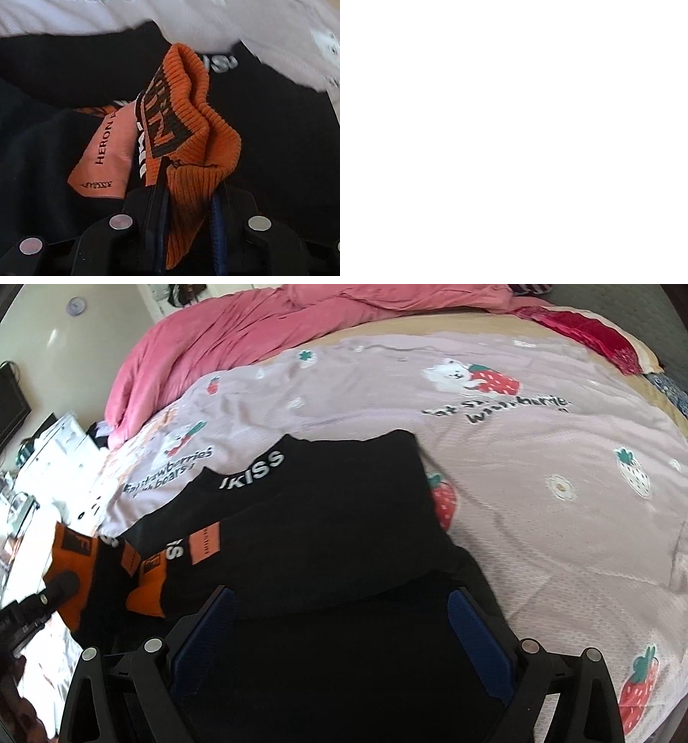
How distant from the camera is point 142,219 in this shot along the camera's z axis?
84 millimetres

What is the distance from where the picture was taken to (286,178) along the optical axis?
0.900 feet

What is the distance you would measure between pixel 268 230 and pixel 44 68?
0.230m

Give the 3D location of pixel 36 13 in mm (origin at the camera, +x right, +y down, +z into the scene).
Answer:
(-155, -136, 284)

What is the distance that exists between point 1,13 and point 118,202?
0.248 m

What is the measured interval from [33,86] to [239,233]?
21.0 cm

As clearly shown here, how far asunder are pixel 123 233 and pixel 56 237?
108 mm

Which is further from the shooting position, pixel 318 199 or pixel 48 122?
pixel 318 199

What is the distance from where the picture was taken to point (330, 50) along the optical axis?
1.679 feet

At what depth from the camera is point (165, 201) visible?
92mm

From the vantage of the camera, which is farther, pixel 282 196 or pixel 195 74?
pixel 282 196

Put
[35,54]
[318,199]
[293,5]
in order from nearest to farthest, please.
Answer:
[35,54]
[318,199]
[293,5]

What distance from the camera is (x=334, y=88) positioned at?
1.394 feet

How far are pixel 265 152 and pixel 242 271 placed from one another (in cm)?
23.2

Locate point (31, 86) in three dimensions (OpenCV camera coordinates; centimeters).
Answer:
(-11.7, -4.0, 22.3)

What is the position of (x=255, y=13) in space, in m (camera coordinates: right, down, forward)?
(0.150, -0.216, 0.462)

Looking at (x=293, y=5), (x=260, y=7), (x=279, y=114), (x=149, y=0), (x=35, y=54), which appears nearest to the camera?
(x=35, y=54)

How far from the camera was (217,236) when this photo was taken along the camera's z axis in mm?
78

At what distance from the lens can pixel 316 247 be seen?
0.231ft

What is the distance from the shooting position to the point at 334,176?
0.982 feet

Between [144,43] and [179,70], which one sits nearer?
[179,70]

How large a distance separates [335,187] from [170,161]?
0.268m

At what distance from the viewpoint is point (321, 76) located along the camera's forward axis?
0.427 metres
